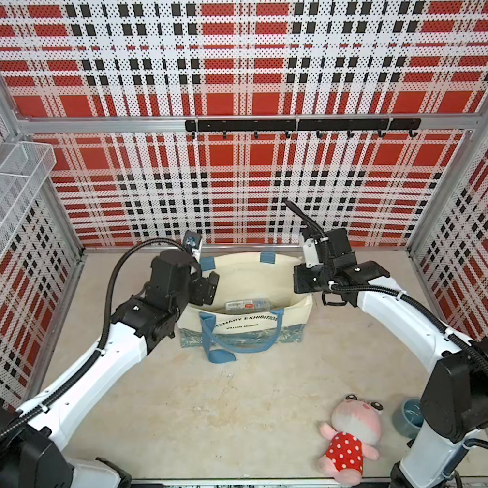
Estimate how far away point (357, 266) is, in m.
0.648
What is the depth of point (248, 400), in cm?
90.1
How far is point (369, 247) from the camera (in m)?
1.268
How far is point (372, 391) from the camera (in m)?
0.908
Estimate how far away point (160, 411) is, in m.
0.890
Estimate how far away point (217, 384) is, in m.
0.921
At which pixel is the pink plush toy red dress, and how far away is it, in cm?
(353, 431), 78.6 cm
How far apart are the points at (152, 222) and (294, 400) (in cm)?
73.3
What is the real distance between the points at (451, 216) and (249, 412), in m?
0.832
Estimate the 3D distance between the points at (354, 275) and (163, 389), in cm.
56.7
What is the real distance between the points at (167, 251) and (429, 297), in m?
0.955
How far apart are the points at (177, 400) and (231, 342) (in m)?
0.213
